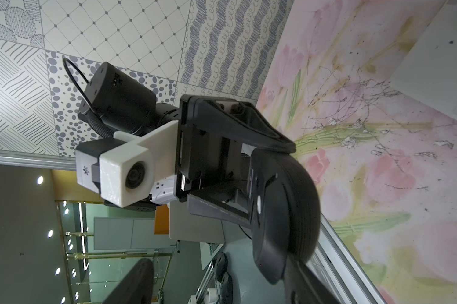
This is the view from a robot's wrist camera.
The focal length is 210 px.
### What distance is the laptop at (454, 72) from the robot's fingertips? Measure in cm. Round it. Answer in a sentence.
From the fingertips, the distance to the laptop at (454, 72) comes to 32 centimetres.

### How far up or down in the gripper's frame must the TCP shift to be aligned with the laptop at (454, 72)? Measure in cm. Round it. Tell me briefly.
The gripper should go 6 centimetres up.

